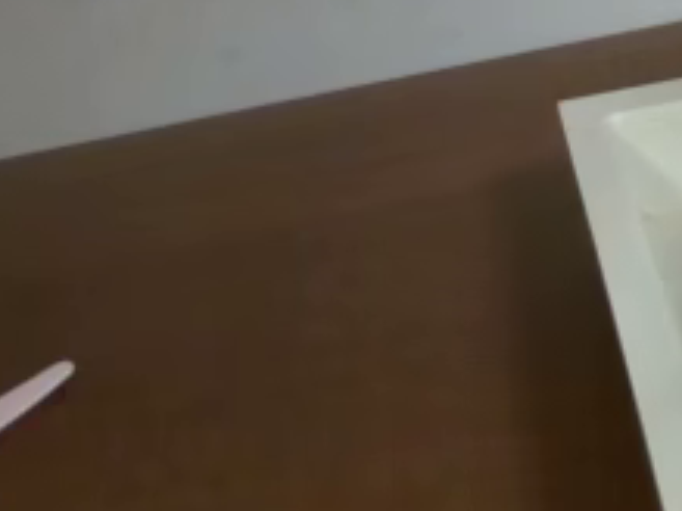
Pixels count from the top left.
In the real scene, pixel <341, 496> and pixel <568, 63> are separated by 32.6 centimetres, point to point.
Checking pixel <51, 431> against pixel <306, 191>, the farther from the camera turns out to be pixel <306, 191>.
The range from the camera to pixel <552, 250> is 42.2 centimetres.
The depth gap between pixel <462, 235> and the farther pixel <94, 91> is 19.4 centimetres.
